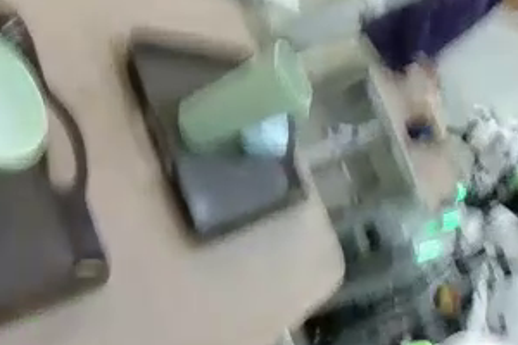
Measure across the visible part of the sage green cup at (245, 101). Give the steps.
Actual span ≈ 17.9 cm
Edges: (182, 133), (304, 72)
Apparent span = sqrt((304 - 182)^2 + (133 - 72)^2) = 136 px
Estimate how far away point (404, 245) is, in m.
2.388
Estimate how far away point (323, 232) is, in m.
1.132
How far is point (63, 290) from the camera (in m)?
0.504
